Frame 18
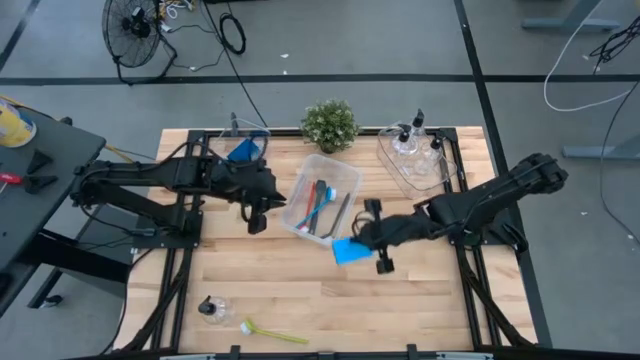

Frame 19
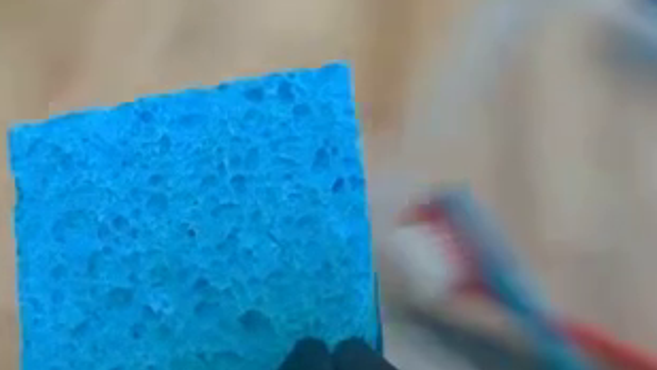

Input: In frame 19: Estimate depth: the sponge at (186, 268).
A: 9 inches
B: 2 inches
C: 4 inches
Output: C
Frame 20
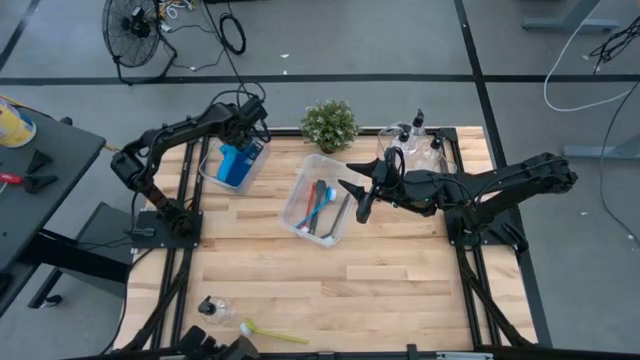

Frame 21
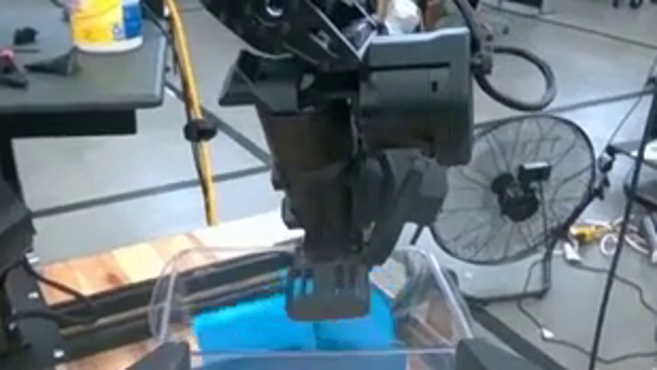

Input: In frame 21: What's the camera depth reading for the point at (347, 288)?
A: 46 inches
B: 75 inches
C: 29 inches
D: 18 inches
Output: D
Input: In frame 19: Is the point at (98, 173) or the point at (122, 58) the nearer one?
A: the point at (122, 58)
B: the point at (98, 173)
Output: B
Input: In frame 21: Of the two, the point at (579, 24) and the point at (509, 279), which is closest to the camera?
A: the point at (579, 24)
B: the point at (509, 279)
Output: B
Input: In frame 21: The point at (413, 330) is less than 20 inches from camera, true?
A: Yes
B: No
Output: B
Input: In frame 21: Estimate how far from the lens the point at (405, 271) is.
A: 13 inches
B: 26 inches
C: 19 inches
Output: B
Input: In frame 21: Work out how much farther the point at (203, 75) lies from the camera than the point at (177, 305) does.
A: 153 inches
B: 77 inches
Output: A
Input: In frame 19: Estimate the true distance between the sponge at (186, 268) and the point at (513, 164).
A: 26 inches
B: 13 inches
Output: B
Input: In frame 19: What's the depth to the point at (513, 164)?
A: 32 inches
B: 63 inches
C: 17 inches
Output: C
